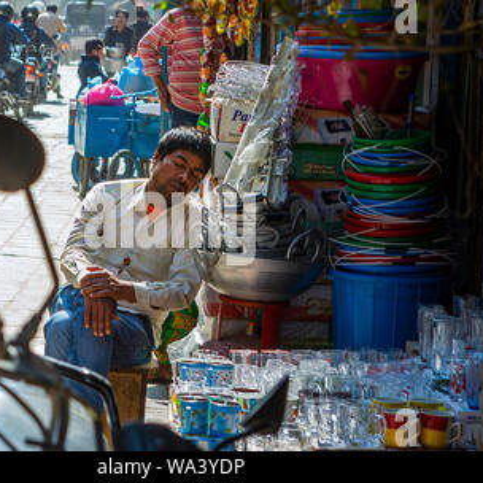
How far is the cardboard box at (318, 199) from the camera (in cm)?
613.3
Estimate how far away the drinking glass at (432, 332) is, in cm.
493.4
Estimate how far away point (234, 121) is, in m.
6.750
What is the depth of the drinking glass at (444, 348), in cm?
470.7
